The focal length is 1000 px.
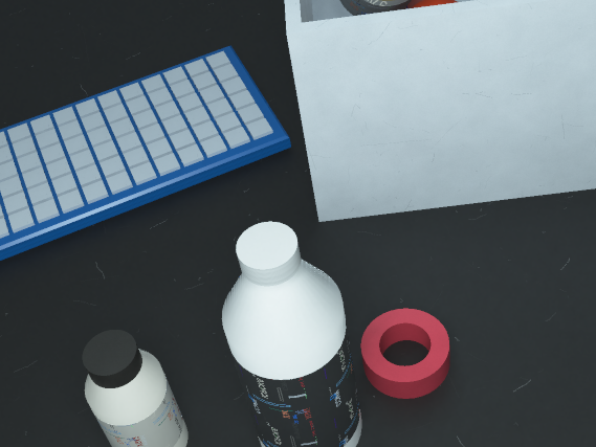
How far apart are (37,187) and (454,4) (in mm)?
349

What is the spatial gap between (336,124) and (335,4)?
26.7cm

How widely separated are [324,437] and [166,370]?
137 mm

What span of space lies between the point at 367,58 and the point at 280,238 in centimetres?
17.3

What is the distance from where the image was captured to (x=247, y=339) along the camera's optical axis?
50.0 cm

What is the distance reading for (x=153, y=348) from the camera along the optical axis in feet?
2.175

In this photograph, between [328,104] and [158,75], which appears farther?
[158,75]

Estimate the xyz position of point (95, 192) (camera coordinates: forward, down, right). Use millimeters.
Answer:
(743, -23, -150)

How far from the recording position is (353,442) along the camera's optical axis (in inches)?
23.20

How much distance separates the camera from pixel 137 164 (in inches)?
29.85

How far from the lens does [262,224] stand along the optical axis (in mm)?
489

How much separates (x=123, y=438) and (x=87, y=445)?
0.201ft

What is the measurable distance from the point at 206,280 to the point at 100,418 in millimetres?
158

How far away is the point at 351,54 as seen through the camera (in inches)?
23.80

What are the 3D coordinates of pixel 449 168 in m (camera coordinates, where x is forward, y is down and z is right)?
(0.682, -0.038, 0.104)

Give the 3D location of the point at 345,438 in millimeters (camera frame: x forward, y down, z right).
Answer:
(576, 124, 27)

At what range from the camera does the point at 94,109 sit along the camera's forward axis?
0.806 metres

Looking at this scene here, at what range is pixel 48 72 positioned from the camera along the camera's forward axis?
0.873 m

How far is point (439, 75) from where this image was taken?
2.034 ft
